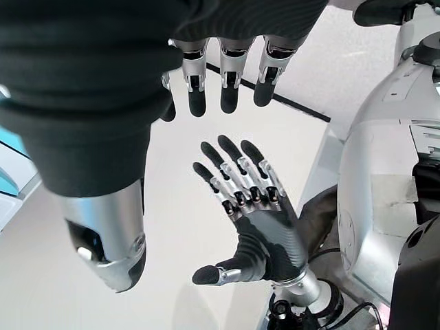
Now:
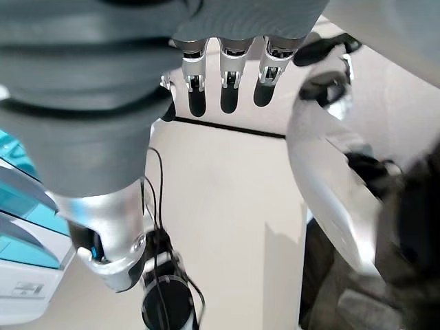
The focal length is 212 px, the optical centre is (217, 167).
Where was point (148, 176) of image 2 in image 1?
hidden
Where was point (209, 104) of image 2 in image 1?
hidden
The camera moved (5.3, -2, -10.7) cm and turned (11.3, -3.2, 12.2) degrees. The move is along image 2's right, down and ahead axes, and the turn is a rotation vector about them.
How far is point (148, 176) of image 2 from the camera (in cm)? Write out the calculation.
Same point in image 1: hidden, so can't triangulate
Depth ≈ 99.8 cm
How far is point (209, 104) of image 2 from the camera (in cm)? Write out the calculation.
Same point in image 1: hidden, so can't triangulate
Depth ≈ 111.0 cm
